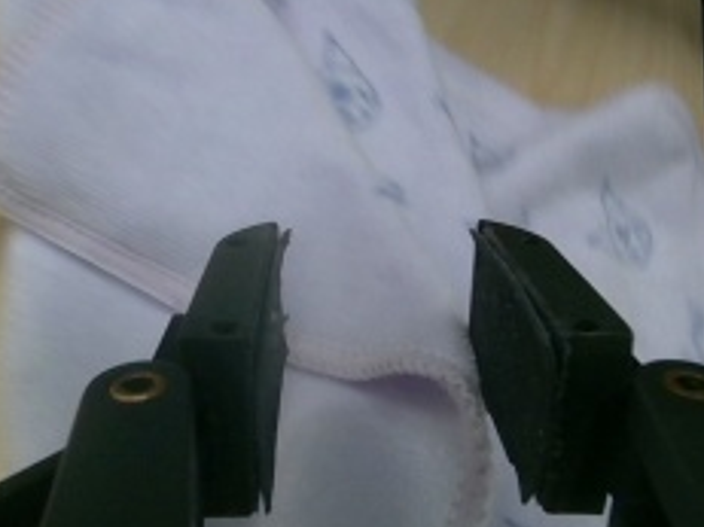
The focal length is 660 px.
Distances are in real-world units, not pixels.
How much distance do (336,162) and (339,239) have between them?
0.065ft

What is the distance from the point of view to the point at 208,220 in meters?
0.123

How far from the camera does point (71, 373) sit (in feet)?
0.357

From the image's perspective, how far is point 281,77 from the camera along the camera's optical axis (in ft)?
0.496

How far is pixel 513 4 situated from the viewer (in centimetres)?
26.4

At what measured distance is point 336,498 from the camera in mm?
100

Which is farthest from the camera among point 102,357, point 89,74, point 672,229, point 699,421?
point 672,229

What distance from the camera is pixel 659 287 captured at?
0.532 feet

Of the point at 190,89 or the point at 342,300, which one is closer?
the point at 342,300

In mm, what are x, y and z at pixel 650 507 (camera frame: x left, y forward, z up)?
(-29, 67, -24)

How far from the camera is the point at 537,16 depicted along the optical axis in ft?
0.869

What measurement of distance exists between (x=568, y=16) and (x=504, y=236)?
0.703 feet

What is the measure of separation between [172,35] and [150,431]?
0.388ft

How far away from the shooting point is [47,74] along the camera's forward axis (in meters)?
0.132

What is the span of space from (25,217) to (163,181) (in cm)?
2.5

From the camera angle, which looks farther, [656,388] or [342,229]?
[342,229]

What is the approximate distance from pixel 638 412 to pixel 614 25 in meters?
0.253

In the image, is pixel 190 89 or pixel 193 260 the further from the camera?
pixel 190 89

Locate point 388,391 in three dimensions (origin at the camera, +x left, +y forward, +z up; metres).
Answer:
(-0.006, 0.107, -0.020)

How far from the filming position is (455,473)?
101 mm

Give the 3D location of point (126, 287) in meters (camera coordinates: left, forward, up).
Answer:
(0.040, 0.116, -0.004)

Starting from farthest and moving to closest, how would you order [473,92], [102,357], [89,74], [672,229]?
[473,92] > [672,229] > [89,74] > [102,357]
